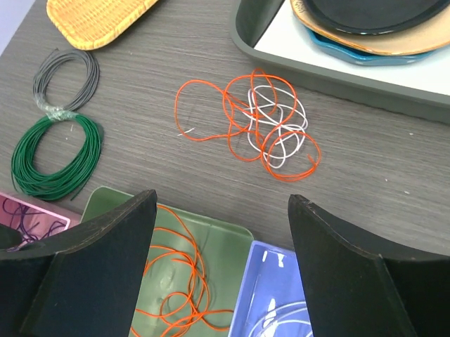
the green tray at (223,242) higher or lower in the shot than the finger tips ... lower
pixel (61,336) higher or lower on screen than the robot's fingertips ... lower
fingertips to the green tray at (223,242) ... 16.2 cm
